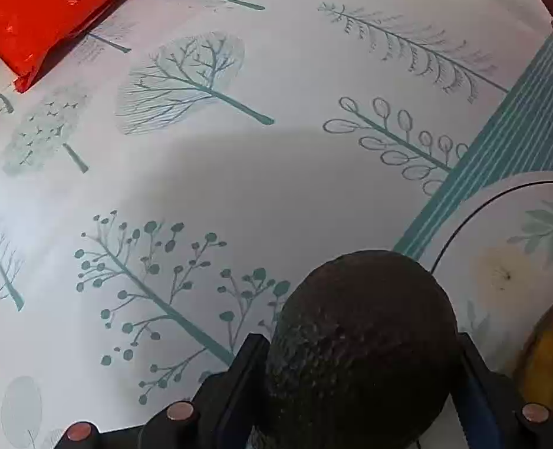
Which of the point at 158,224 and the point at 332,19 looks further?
the point at 332,19

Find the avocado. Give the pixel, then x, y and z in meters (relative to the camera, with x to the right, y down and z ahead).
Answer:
(361,369), at (0.019, 0.033, 0.077)

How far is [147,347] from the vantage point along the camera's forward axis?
0.466 ft

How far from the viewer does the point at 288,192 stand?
16.4cm

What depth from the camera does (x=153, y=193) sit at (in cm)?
17.6

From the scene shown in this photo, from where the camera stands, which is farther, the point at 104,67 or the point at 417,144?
the point at 104,67

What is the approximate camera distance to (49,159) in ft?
0.674

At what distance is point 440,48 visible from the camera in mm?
199

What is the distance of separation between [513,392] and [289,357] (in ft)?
0.188

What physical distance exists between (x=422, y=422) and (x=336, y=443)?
2.7 centimetres

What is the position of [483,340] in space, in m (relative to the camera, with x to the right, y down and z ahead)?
(0.081, 0.046, 0.121)

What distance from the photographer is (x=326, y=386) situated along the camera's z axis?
0.253 ft

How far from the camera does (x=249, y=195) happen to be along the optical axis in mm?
166

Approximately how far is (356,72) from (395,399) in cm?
17.7

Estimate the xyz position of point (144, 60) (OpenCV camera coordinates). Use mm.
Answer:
(-101, -117, 233)

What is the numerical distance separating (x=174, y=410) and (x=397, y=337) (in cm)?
5.6

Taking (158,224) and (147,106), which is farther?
(147,106)

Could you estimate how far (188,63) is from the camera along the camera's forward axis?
0.220m
